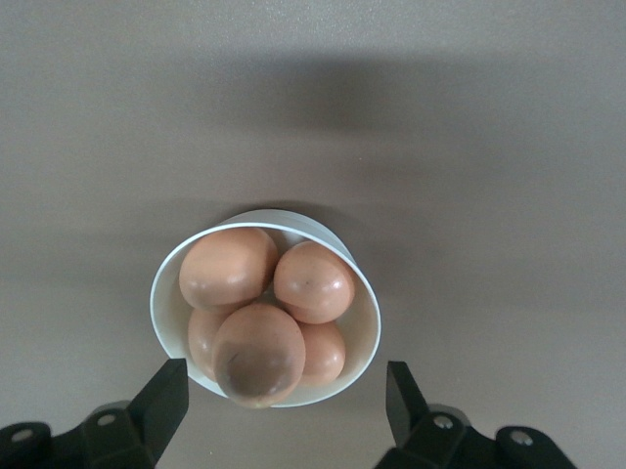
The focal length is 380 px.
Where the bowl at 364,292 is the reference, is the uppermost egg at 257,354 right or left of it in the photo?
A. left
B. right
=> A
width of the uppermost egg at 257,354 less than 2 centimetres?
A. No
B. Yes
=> A
